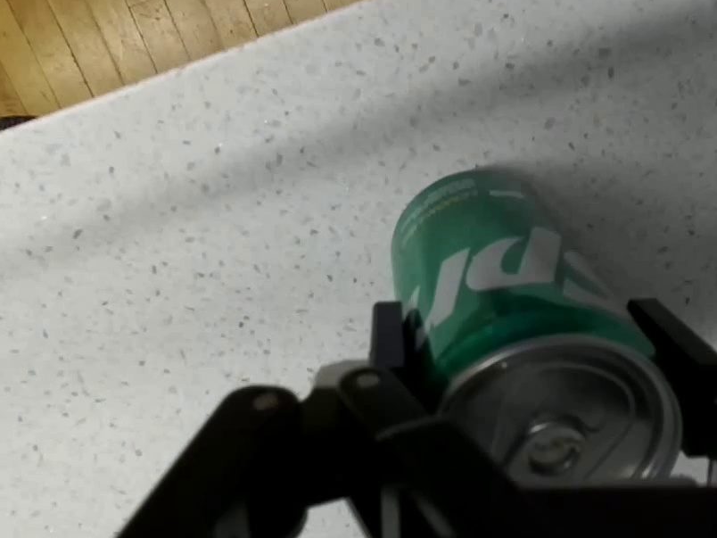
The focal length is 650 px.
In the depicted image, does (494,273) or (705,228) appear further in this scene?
(705,228)

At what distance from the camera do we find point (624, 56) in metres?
0.202

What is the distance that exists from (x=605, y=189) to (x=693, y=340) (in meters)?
0.090

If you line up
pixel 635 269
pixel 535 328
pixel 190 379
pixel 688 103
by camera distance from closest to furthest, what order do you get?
pixel 535 328
pixel 688 103
pixel 635 269
pixel 190 379

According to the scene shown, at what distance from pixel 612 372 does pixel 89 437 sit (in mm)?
216

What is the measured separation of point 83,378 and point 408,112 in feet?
0.529

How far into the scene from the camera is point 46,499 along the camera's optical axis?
28.2 cm

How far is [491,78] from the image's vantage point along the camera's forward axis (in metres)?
0.208

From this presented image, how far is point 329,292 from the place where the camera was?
0.239 metres

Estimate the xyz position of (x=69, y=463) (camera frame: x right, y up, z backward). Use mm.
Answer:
(-118, -79, -274)

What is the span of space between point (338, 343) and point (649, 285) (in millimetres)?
116

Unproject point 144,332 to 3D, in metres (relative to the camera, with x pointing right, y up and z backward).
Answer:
(-0.080, -0.024, -0.250)

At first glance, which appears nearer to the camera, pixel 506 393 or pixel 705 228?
pixel 506 393

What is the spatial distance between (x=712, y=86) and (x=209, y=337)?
19.6cm

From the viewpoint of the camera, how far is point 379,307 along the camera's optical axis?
165 mm

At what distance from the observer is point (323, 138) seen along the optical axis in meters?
0.219

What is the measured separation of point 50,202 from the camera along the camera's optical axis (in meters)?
0.235

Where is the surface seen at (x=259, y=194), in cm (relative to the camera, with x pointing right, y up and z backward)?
(-3.4, 2.6, -22.8)

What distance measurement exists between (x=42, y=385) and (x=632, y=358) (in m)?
0.224

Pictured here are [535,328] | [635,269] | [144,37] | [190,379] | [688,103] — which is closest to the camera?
[535,328]

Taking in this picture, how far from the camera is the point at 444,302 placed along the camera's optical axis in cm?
14.9

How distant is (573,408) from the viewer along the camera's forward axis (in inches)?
5.33

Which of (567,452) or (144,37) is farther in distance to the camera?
(144,37)
